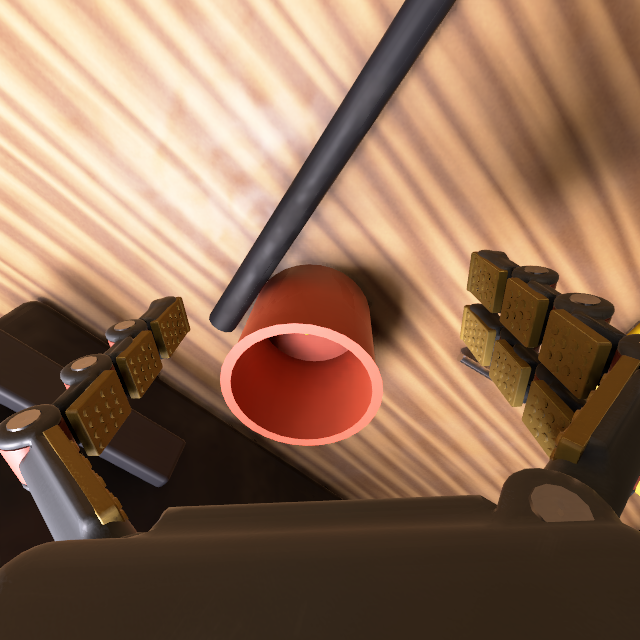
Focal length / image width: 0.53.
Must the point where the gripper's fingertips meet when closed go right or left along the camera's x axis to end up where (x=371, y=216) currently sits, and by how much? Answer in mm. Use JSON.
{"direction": "right", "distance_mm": 38}

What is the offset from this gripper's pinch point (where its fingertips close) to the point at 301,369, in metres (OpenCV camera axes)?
(-0.019, 0.054, 0.161)

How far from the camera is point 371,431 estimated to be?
1.312 ft

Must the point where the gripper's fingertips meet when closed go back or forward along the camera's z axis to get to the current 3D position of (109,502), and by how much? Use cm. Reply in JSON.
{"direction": "back", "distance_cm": 9.7}

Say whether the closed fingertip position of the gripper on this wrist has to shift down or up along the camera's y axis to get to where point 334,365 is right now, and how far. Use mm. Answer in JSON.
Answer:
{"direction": "down", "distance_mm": 50}

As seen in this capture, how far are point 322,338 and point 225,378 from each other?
4.48 inches

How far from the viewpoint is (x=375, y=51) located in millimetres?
208

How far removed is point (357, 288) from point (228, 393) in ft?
0.433

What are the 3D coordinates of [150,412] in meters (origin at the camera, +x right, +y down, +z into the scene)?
(-0.161, 0.088, 0.335)

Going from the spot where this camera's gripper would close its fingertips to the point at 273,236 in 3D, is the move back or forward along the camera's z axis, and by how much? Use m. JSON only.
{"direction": "forward", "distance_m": 0.096}

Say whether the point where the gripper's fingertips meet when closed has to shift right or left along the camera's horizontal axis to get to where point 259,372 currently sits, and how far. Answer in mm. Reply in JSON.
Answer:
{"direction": "left", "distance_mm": 52}

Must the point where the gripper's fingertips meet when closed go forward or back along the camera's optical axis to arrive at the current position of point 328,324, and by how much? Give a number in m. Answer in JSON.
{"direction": "forward", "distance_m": 0.051}

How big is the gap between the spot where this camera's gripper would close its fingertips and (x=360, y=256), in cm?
13.3

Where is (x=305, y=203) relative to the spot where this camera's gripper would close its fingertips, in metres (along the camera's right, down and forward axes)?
(-0.012, -0.075, 0.081)

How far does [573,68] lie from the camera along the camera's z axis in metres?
0.217

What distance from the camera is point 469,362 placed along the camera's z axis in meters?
0.320

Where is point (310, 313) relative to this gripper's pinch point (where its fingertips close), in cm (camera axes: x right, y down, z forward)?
(-0.8, 0.3, 5.7)

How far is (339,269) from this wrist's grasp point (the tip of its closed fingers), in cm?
13.4

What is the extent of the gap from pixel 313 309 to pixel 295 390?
4.04 inches

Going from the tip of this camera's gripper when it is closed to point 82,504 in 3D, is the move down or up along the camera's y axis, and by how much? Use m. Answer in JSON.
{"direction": "down", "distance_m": 0.045}
